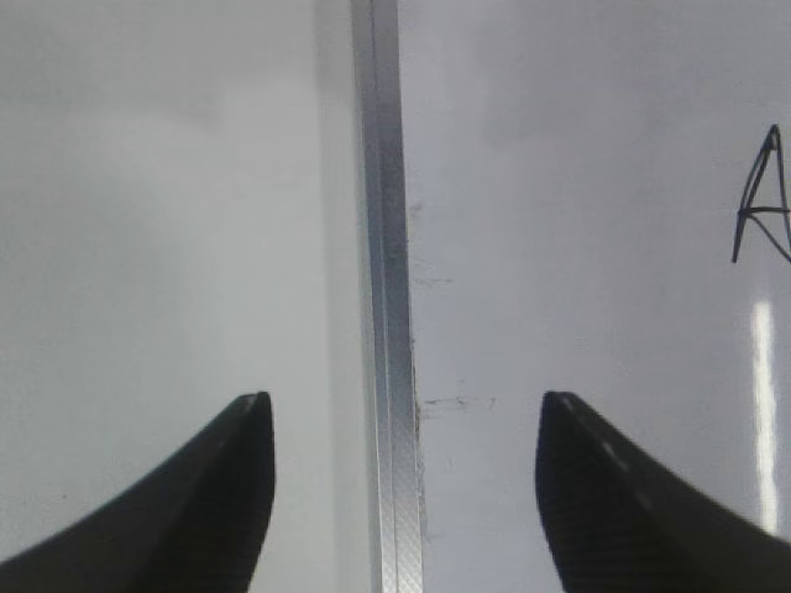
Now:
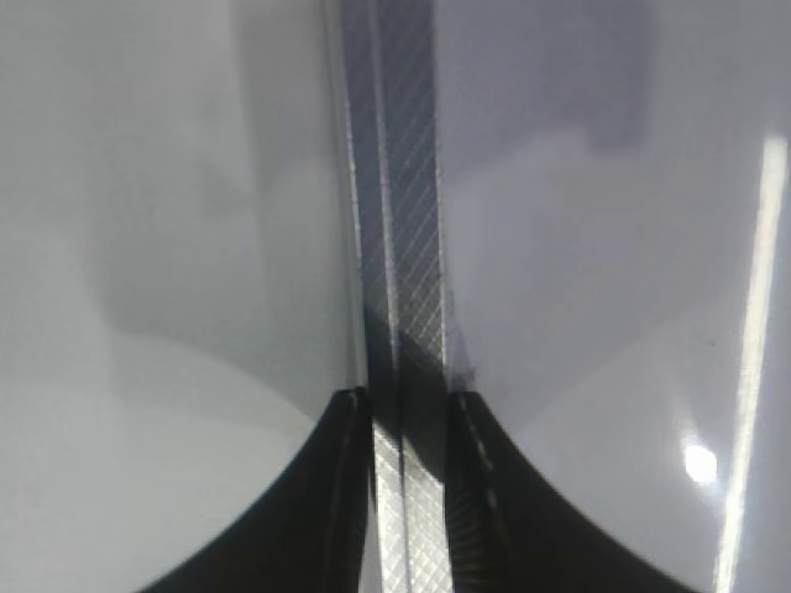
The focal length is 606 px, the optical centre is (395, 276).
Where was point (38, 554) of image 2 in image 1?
[193, 286]
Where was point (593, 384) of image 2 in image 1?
[475, 221]
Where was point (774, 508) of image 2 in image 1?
[589, 315]
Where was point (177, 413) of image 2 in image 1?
[270, 218]
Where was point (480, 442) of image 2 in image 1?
on the gripper
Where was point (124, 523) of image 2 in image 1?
[237, 275]
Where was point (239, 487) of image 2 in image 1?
[295, 265]
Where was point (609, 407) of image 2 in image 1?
[485, 235]
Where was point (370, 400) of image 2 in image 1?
on the gripper
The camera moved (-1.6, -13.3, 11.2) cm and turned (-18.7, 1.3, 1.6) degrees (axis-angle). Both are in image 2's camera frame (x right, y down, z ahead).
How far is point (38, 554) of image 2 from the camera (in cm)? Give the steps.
Match in image 1: (193, 286)
Lens distortion: small
Corrected for the turn = (193, 286) rotated by (18.7, -1.3, -1.6) degrees = (165, 88)
Parallax in y = 88 - 554 = -466 px
Pixels from centre = 88 - 276 = -188 px
Depth = (focal length * move down - pixels from centre * move ahead) / parallax = (606 * (-13.3) - (-188) * 11.2) / (-466) = (-8059.8 - (-2105.6)) / (-466) = -5954.2 / (-466) = 12.8 cm
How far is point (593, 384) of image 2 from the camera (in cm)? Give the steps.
Match in image 1: (475, 221)
Lens distortion: small
Corrected for the turn = (475, 221) rotated by (18.7, -1.3, -1.6) degrees = (463, 6)
Parallax in y = 6 - 384 = -378 px
Pixels from centre = 6 - 276 = -270 px
Depth = (focal length * move down - pixels from centre * move ahead) / parallax = (606 * (-13.3) - (-270) * 11.2) / (-378) = (-8059.8 - (-3024)) / (-378) = -5035.8 / (-378) = 13.3 cm
